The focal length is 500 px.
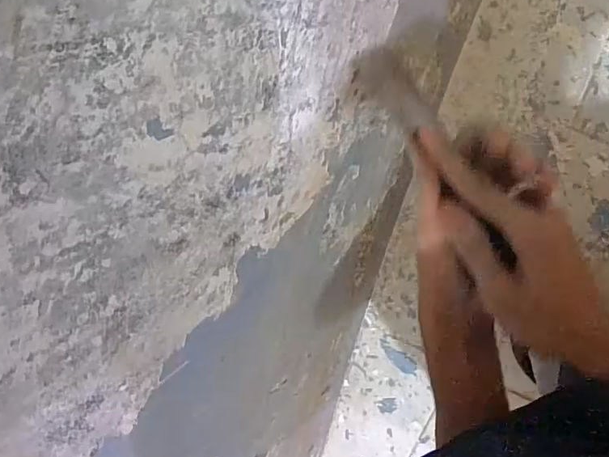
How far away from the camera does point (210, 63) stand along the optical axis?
0.179 metres

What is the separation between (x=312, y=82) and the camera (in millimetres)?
252

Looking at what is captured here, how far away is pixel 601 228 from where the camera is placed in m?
0.408

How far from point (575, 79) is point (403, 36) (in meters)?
0.190

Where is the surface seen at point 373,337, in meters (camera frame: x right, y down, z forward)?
(0.080, 0.133, 0.597)

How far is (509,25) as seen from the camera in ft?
1.302

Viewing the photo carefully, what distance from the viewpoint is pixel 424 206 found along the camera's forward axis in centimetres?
28.8

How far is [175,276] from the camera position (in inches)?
8.88

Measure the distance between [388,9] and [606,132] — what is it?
0.819ft

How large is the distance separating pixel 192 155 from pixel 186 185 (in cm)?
1.3

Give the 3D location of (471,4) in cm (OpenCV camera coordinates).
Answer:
(13.7, -19.6, 38.4)

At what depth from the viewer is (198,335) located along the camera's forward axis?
264mm

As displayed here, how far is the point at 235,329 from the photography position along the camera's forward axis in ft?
1.001

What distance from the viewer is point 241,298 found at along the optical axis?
11.46 inches

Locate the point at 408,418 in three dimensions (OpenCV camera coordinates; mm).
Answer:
(123, 252, 617)
